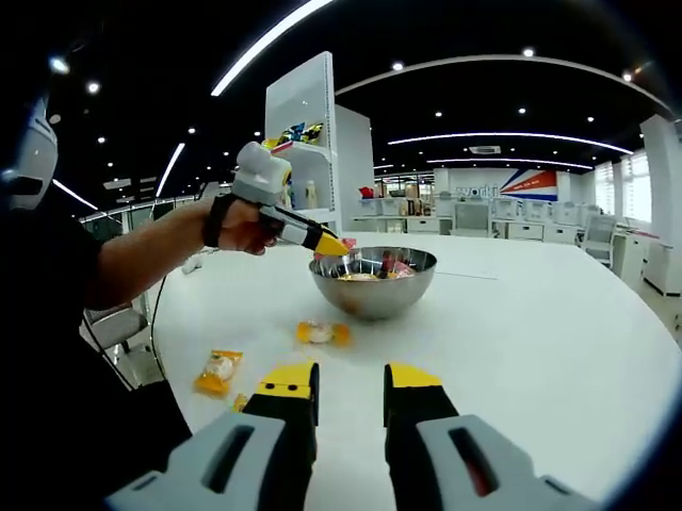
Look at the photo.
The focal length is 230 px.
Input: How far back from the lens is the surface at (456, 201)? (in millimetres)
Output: 2114
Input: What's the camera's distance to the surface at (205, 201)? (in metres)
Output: 0.255
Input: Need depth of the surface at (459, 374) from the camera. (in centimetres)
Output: 19.9
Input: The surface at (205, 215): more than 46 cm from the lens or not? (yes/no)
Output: no
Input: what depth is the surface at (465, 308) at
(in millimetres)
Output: 345
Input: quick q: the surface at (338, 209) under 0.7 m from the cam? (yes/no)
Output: no
